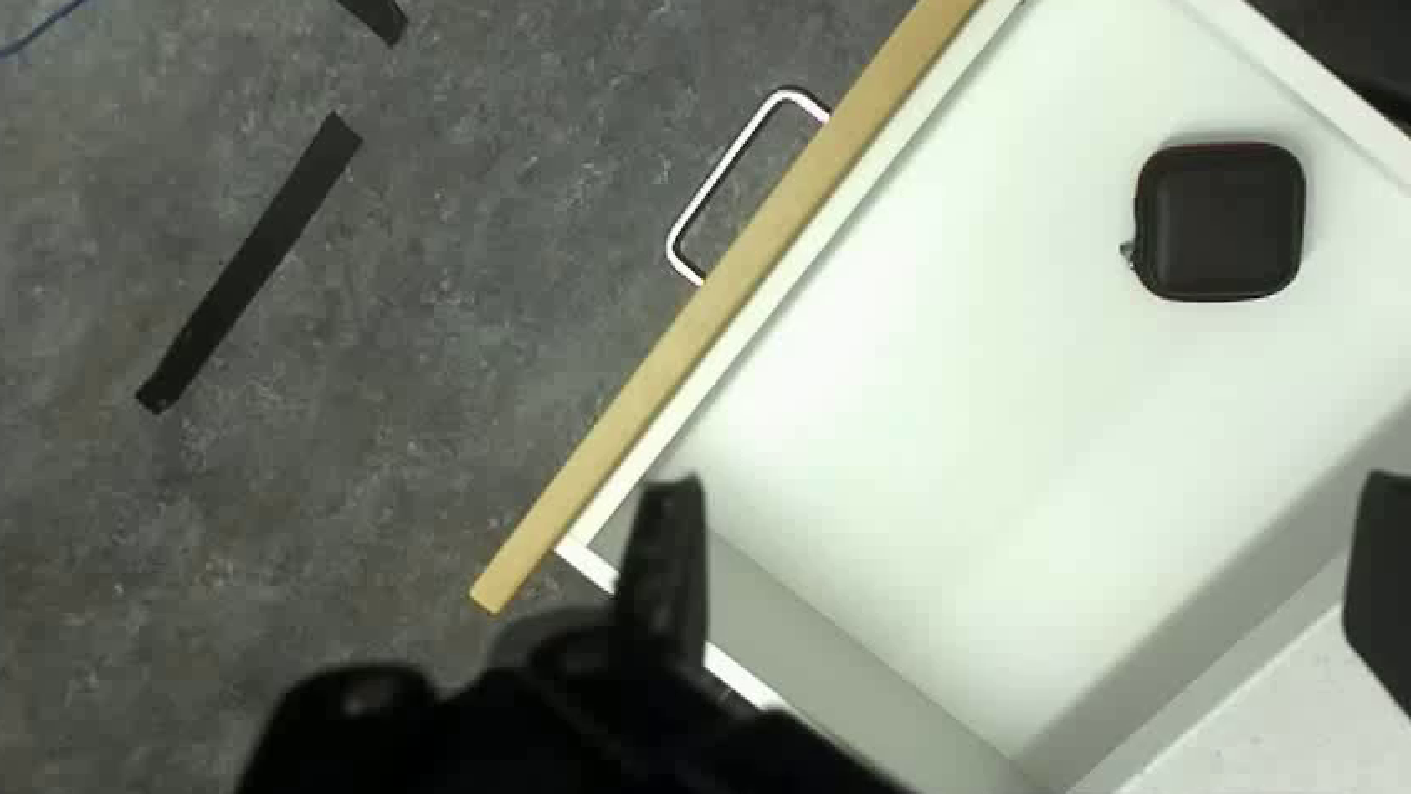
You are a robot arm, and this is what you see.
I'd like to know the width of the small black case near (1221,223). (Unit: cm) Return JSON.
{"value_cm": 7.4}
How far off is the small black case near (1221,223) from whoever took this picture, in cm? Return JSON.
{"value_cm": 56.1}
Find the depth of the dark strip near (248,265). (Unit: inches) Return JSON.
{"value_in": 58.8}
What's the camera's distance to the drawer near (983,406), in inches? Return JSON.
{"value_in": 24.9}
